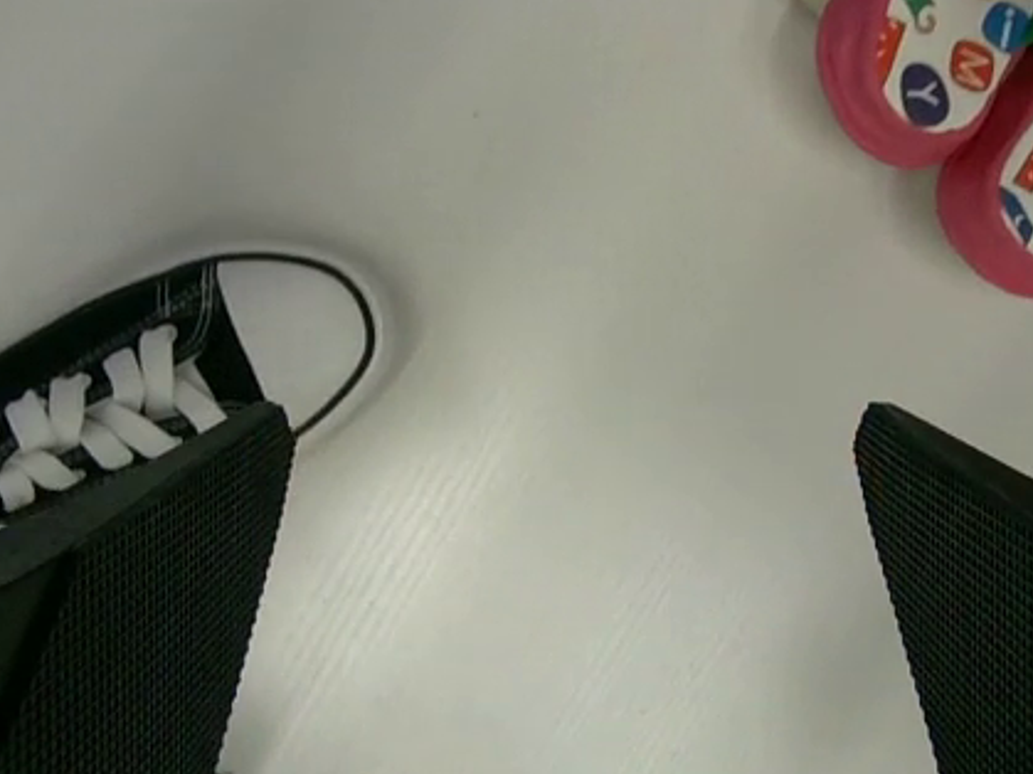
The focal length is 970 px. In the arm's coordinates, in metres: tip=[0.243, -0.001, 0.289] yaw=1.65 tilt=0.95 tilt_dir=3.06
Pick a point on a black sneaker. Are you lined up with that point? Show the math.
Black sneaker: pixel (144, 368)
Spot straight below the gripper: (429, 389)
Offset right in the picture ≈ -0.105 m
Offset up in the picture ≈ 0.008 m
Picture right, in the arm's axes = (cos(yaw), sin(yaw)) = (cos(1.65), sin(1.65)) = (-0.079, 0.997)
Picture up, in the arm's axes = (-sin(yaw), cos(yaw)) = (-0.997, -0.079)
Move = offset right * picture right + offset up * picture up = -0.105 * (-0.079, 0.997) + 0.008 * (-0.997, -0.079) = (0.000, -0.105) m
Goal = tip + move = (0.243, -0.001) + (0.000, -0.105) = (0.243, -0.106) m
Distance to move = sqrt(0.000^2 + (-0.105)^2) = 0.105 m
Lined up (within 0.02 m)? 0.105 >= 0.02, so no
